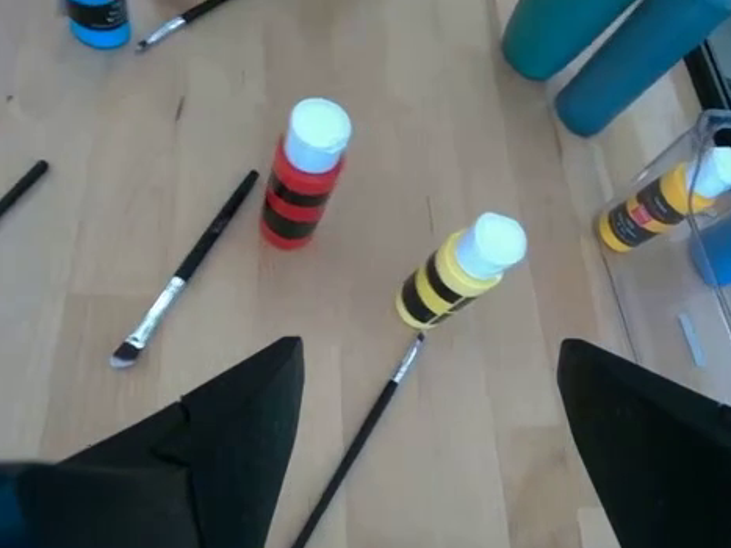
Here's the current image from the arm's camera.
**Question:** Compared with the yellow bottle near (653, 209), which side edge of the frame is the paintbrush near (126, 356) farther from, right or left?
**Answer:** right

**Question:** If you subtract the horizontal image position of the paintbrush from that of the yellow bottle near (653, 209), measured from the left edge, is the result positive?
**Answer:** yes

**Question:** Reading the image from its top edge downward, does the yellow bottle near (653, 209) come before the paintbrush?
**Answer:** yes

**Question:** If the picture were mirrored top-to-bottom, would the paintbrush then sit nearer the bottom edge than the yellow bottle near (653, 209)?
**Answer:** no

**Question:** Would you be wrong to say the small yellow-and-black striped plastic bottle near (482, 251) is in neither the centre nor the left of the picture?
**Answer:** no

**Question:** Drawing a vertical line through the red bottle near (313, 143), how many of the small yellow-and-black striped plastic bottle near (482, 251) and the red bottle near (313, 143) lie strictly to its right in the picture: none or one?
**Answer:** one

